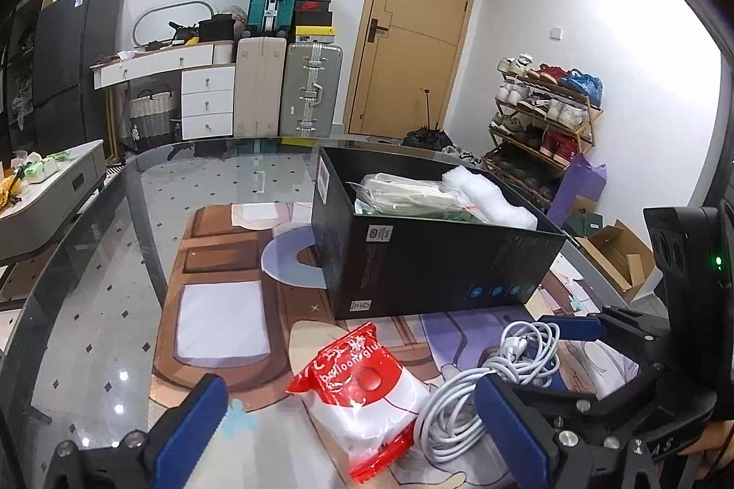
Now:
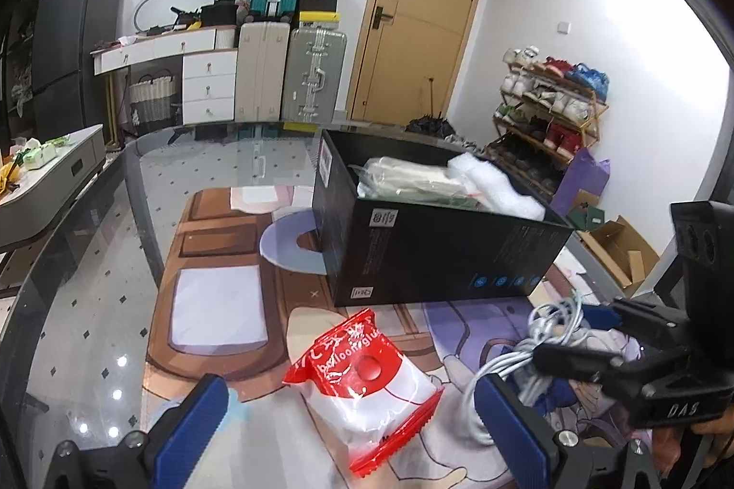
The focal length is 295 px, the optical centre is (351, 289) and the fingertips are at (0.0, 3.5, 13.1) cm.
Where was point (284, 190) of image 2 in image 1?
[283, 207]
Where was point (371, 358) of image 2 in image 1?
[372, 369]
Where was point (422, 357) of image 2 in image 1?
[420, 367]
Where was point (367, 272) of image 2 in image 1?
[365, 286]
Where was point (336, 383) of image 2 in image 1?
[338, 392]
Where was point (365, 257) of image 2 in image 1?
[363, 271]
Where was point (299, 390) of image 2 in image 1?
[302, 399]
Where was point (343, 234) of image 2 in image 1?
[341, 250]
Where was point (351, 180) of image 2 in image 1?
[348, 197]
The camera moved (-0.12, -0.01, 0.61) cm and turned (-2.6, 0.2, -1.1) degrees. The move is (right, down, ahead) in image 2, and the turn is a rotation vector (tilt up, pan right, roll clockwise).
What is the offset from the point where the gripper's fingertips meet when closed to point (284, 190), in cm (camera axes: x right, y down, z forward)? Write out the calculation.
Match in image 1: (283, 207)
Lens distortion: small
With the camera's turn undone = (283, 207) rotated by (2.6, -0.2, 1.1) degrees = (283, 191)
Parallax in x = 283 - 284 = -1 px, too small to triangulate
Estimated depth: about 26.9 cm
Right of the camera: about -6.6 cm
Down from the camera: about -9.6 cm
Offset = (right, down, depth) - fingertips = (-6.6, -9.6, 26.9) - (0.0, 3.5, 13.1) = (-6.6, -13.1, 13.8) cm
Between the fingers? no
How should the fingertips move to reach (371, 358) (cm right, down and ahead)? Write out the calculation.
Match in image 1: (372, 369)
Lens distortion: small
With the camera's turn undone = (372, 369) rotated by (2.6, -0.2, 1.1) degrees = (369, 355)
Parallax in y = 355 - 358 = -3 px, too small to triangulate
Estimated depth: about 13.1 cm
Right of the camera = (x - centre x) * depth / focal length = (371 - 351) * 13.1 / 295 = 0.9 cm
Down from the camera = (y - centre y) * depth / focal length = (358 - 289) * 13.1 / 295 = 3.1 cm
Offset = (right, down, depth) - fingertips = (0.9, 3.1, 13.1) - (0.0, 3.5, 13.1) = (0.9, -0.4, 0.0) cm
Between the fingers? yes
